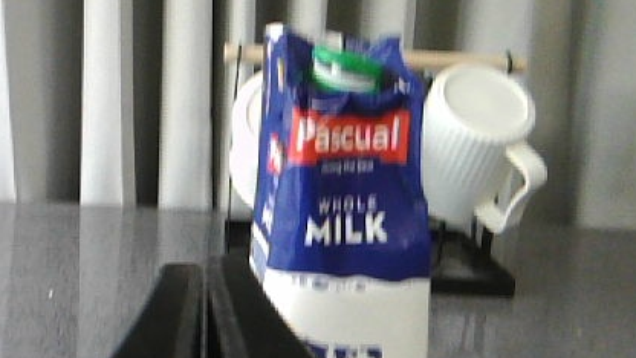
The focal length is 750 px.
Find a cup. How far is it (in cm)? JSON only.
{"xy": [480, 113], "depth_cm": 54.5}
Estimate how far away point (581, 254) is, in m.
0.691
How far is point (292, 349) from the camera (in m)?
0.086
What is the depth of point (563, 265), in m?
0.661
